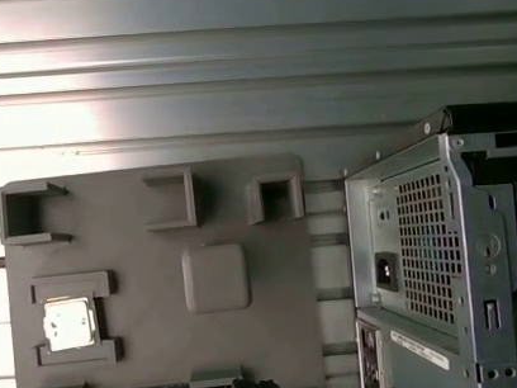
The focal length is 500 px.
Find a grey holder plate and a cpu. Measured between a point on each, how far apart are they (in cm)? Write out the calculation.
Grey holder plate: pixel (237, 337), depth ~ 35.7 cm
Cpu: pixel (70, 325), depth ~ 34.3 cm
Difference in the image plane ~ 11.6 cm
Depth difference = 35.7 - 34.3 = 1.4 cm
Distance = sqrt(difference in the image plane**2 + depth difference**2) = sqrt(11.6**2 + 1.4**2) = 11.7 cm
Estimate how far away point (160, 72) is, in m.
0.373
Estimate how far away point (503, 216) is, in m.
0.197
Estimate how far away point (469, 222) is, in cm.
19.5
